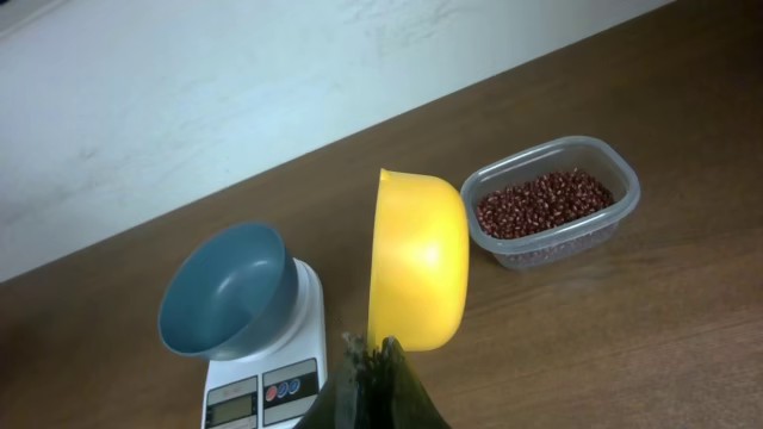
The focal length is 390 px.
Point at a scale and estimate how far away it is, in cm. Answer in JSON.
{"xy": [264, 386], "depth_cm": 42.4}
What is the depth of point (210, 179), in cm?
75.7
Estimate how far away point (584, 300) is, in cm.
37.5
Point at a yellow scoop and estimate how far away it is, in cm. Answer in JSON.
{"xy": [420, 260], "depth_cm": 10.9}
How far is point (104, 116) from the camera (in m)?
0.64
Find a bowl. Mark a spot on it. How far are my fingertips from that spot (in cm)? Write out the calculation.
Where the fingertips would meet: pixel (377, 356), depth ≈ 9.5 cm
Bowl: pixel (229, 299), depth ≈ 50.0 cm
Ahead = object depth - fingertip depth = 50.0 - 9.5 = 40.5 cm
Right of the fingertips ≈ -19.2 cm
Down from the fingertips ≈ 7.7 cm
Total distance = √(ahead² + right² + down²) = √(40.5² + (-19.2)² + 7.7²) = 45.5 cm
